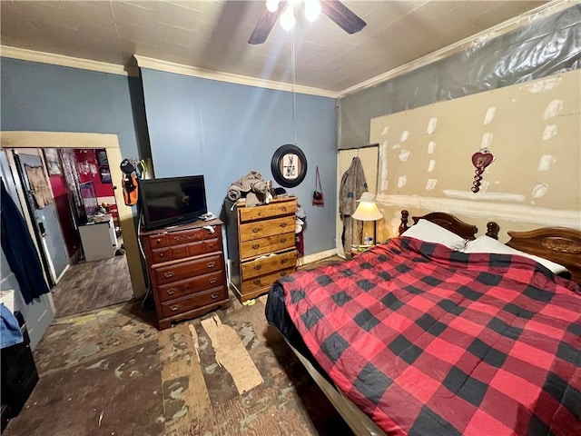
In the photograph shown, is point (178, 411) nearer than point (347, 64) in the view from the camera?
Yes

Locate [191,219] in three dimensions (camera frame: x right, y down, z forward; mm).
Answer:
(-1082, 15, 2492)

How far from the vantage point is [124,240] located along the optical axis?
2617mm

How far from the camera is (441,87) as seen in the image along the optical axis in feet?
7.67

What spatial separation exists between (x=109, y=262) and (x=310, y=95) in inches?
172

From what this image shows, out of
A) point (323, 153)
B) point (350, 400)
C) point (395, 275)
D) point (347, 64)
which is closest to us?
point (350, 400)

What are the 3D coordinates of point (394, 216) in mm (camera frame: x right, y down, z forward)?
(1340, -18, 2951)

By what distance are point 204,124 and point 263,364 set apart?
255 cm

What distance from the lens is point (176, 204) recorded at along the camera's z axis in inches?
93.0

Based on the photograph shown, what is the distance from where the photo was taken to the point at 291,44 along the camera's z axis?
2082mm

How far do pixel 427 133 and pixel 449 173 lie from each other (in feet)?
1.62

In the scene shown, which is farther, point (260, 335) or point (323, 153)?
point (323, 153)

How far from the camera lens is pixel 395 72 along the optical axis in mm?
2676

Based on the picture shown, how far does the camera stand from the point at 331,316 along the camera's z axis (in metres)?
1.39

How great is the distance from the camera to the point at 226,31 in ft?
6.05

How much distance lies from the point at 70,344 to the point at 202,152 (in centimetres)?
226

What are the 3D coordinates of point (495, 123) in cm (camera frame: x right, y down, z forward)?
(179, -83, 200)

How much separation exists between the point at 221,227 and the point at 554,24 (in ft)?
10.3

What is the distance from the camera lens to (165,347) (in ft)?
6.70

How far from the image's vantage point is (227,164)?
2895 millimetres

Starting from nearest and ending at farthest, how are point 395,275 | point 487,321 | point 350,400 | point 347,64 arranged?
1. point 350,400
2. point 487,321
3. point 395,275
4. point 347,64

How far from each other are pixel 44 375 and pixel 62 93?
8.07 feet

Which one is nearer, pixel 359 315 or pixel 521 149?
pixel 359 315
